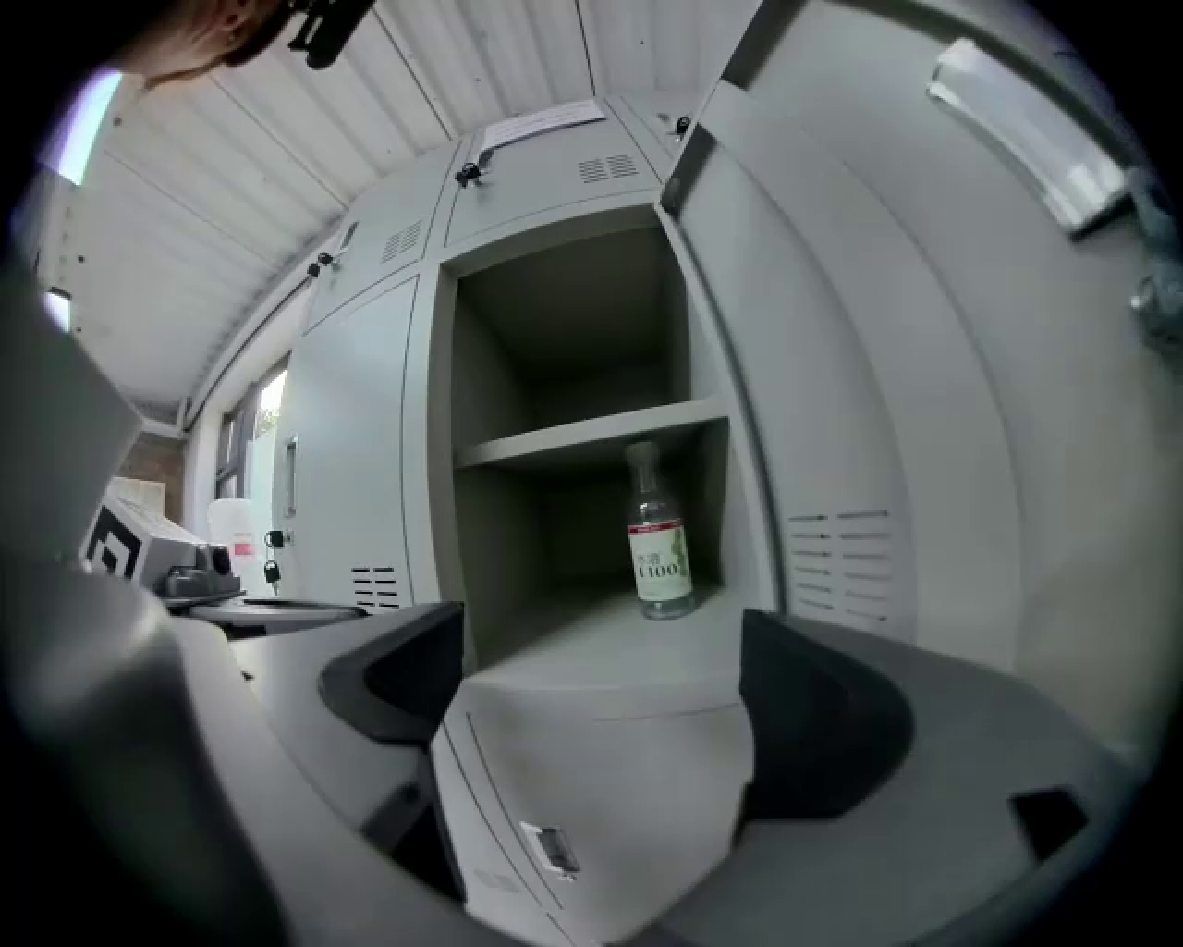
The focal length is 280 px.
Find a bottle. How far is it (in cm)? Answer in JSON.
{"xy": [655, 518], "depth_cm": 30.3}
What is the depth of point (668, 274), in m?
0.310
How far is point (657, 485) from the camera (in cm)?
31.6
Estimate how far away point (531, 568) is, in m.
0.465
